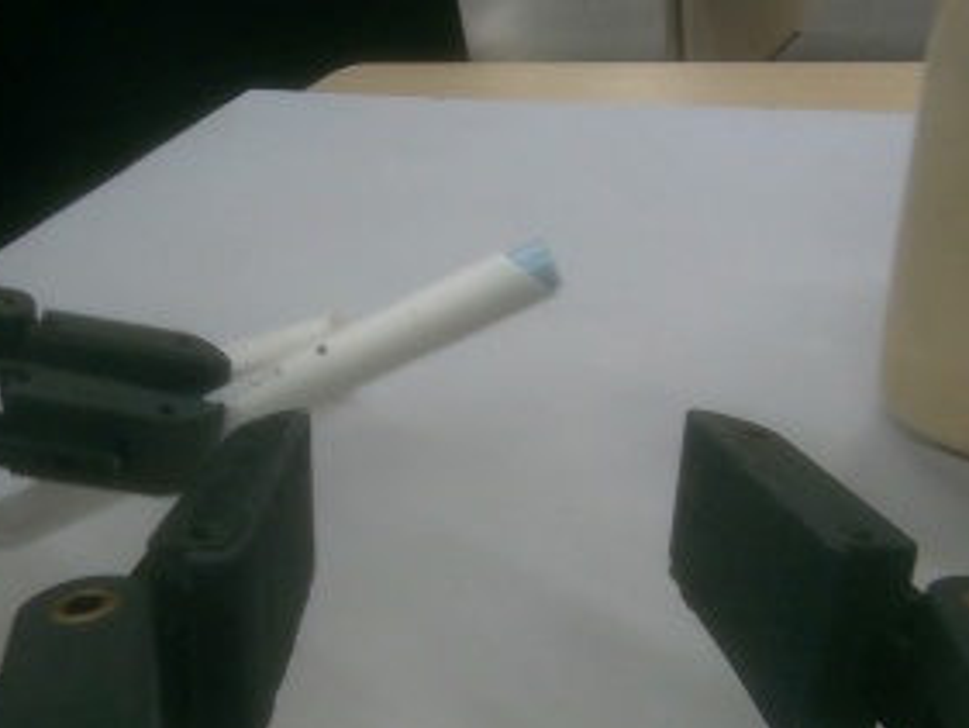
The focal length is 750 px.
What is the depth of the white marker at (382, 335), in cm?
15.0
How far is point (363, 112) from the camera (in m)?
0.474
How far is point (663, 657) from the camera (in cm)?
17.2
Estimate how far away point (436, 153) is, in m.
0.402
